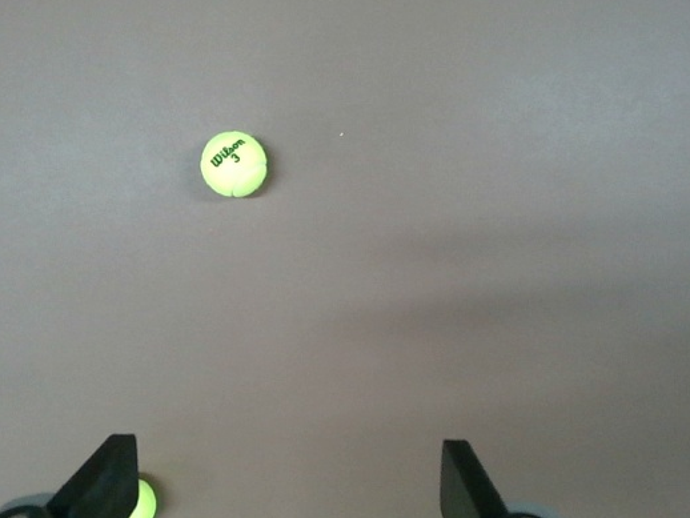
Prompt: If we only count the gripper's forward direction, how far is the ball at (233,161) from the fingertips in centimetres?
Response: 37.0

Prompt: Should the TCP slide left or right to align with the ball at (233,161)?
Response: left

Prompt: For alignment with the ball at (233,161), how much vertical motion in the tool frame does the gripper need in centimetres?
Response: up by 14.3

